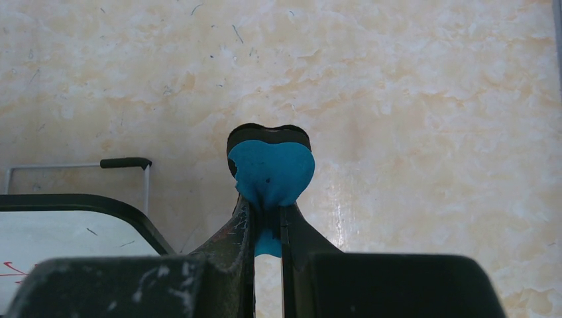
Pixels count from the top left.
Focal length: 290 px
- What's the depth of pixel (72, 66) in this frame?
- 31.1 centimetres
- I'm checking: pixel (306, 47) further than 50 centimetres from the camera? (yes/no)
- No
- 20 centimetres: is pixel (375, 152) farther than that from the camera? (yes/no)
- Yes
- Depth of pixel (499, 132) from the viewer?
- 32.3 centimetres
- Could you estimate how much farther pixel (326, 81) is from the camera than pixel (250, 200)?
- 19.7 centimetres
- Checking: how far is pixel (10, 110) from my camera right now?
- 30.6 centimetres
